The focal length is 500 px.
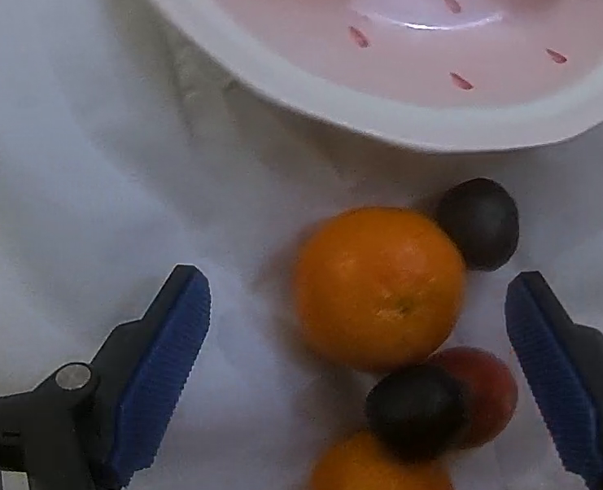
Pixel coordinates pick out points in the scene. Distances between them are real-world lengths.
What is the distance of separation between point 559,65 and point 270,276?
10.8 centimetres

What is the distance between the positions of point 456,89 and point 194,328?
3.73 inches

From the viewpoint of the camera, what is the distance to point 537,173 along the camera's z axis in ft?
0.457

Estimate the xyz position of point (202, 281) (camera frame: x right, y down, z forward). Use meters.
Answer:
(-0.023, 0.009, 0.117)

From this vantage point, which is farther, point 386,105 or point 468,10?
point 468,10

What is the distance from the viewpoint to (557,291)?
0.462ft

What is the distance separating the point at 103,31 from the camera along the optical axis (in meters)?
0.126

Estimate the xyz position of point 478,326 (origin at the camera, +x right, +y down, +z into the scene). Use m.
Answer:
(0.051, 0.025, 0.139)

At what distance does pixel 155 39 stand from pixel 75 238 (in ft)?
0.195

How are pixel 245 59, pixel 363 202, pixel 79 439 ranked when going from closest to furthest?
pixel 79 439
pixel 245 59
pixel 363 202

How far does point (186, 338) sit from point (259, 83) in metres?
0.060

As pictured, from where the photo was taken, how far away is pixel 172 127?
5.15 inches

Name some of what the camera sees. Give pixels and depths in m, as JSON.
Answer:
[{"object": "pink strawberry-print plate", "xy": [419, 32], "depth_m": 0.141}, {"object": "dark plum", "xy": [480, 224], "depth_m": 0.130}]

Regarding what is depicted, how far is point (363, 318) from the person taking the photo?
0.114 meters

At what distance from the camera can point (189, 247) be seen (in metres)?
0.133

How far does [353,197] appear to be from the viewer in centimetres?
13.6

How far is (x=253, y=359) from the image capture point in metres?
0.132
